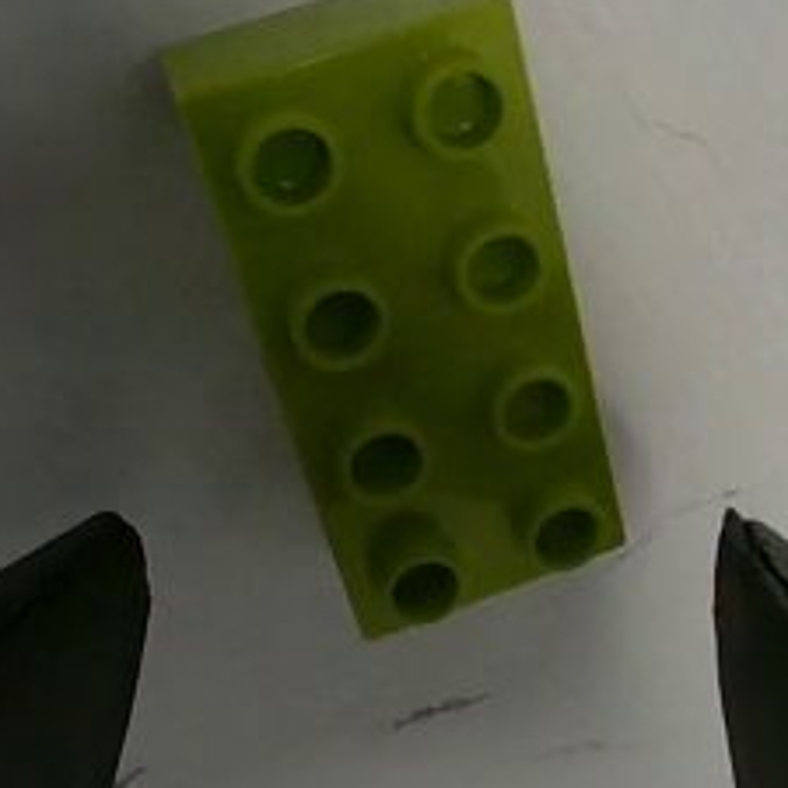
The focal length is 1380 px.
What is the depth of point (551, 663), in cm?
18.4
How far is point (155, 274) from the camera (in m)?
0.14
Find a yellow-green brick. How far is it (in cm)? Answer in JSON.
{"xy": [404, 334], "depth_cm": 13.3}
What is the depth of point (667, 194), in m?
0.16
